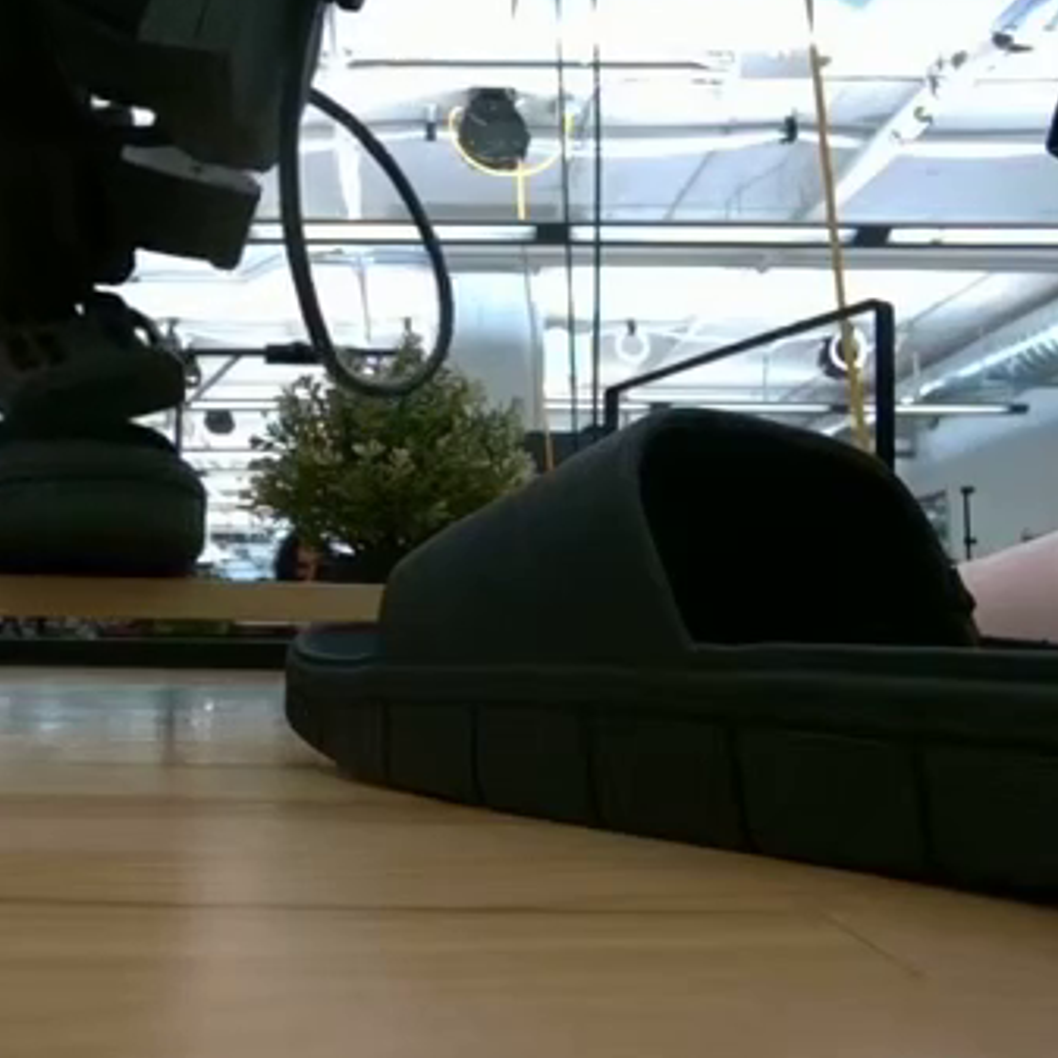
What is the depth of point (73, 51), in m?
0.288
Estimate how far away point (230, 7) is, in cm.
26.6
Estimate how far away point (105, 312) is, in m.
0.329
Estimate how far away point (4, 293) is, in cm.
35.9
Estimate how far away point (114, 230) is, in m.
0.352
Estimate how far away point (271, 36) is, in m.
0.283
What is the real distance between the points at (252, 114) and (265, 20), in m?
0.024
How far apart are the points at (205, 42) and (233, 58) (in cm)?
0.9
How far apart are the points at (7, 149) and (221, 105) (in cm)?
8.2
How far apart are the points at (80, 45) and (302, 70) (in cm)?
6.4
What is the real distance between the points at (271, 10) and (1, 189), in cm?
11.0
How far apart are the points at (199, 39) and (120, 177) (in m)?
0.085
